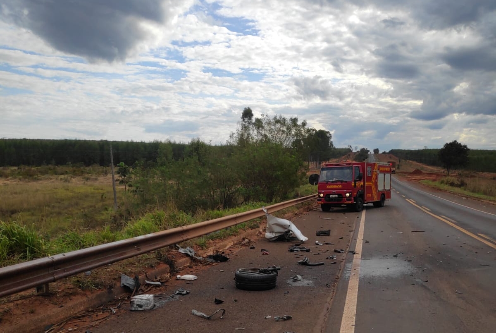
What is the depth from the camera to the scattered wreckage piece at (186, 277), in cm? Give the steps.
Edge pixels: (176, 276), (197, 278)
Real span across the line of sight ≈ 35.3 cm
Span in the image = √((197 − 176)² + (278 − 276)²) = 21 px
Focal length ≈ 390 px
Distance = focal length × real span ÷ span in the image = 390 × 35.3 ÷ 21 = 655.6 cm
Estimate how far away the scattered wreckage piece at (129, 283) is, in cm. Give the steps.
Edge pixels: (120, 280), (139, 285)
Real span across the line of sight ≈ 28.1 cm
Span in the image = √((139 − 120)² + (285 − 280)²) = 20 px
Distance = focal length × real span ÷ span in the image = 390 × 28.1 ÷ 20 = 548.0 cm
